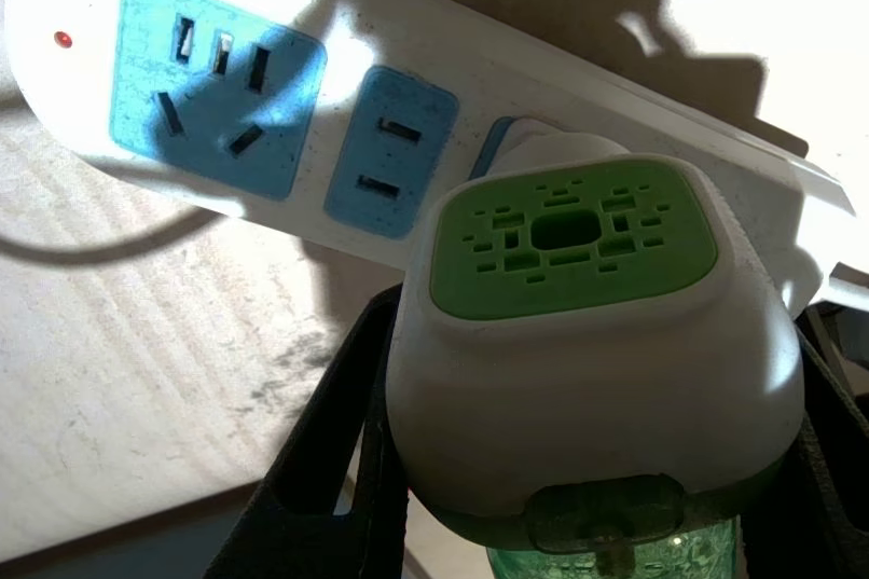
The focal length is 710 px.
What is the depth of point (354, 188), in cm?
14.8
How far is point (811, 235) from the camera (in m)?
0.164
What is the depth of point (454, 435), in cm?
8.6
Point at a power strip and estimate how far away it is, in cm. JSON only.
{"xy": [249, 72], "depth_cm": 13.3}
